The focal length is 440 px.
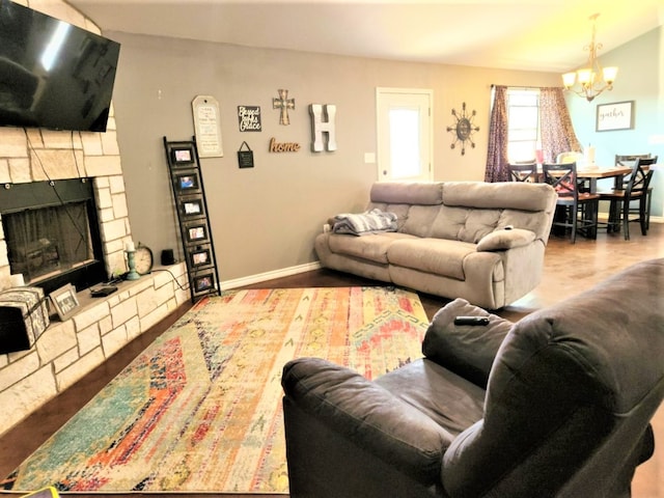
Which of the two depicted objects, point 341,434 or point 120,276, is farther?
point 120,276

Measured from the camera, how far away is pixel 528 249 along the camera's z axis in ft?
11.2

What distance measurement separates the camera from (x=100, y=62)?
10.1 feet

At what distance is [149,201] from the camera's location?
12.8 feet

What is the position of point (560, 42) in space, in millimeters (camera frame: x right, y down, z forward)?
(3014, -2727, 5844)

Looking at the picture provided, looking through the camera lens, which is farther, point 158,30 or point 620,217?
point 620,217

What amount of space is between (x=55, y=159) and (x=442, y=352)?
2720 millimetres

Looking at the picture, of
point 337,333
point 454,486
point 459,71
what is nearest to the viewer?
point 454,486

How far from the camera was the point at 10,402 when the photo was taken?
2.18 meters

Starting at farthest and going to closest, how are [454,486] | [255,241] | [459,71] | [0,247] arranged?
[459,71] > [255,241] > [0,247] > [454,486]

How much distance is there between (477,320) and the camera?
1.63 m

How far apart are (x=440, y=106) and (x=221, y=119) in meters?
3.05

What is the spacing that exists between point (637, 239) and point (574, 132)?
8.28 feet

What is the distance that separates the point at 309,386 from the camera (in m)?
1.23

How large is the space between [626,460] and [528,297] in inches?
108

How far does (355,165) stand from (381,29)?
1.43 m

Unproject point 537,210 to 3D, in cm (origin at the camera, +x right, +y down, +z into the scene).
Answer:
(164, -31, 354)

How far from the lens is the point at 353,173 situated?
5133mm

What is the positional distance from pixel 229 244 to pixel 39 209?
176cm

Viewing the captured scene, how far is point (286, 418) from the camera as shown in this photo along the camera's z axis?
1.35 meters

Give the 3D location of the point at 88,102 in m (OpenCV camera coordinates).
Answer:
(-1.68, -1.01, 3.06)

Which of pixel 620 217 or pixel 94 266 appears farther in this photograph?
pixel 620 217

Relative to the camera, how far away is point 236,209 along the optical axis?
4.36m
